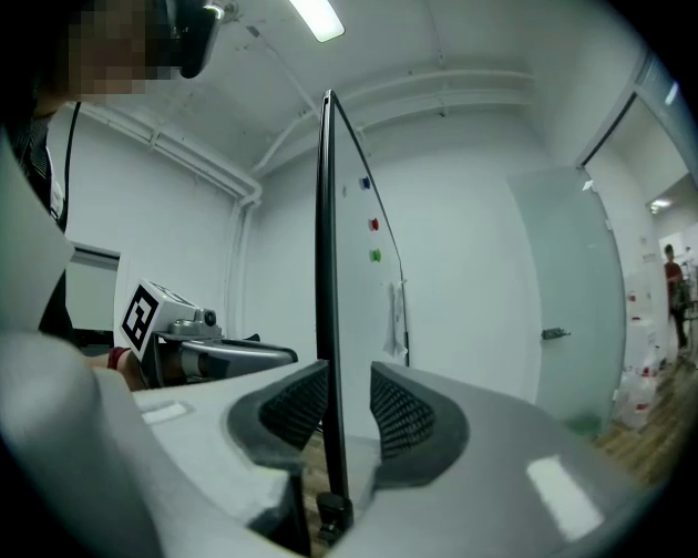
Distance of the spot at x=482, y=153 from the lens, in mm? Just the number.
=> 1215
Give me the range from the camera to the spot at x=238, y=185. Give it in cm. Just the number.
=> 164.7
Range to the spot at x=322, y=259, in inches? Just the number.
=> 5.2
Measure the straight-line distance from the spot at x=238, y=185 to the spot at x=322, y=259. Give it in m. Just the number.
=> 2.282
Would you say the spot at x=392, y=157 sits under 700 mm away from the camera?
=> No.
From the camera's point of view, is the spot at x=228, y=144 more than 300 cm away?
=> No.
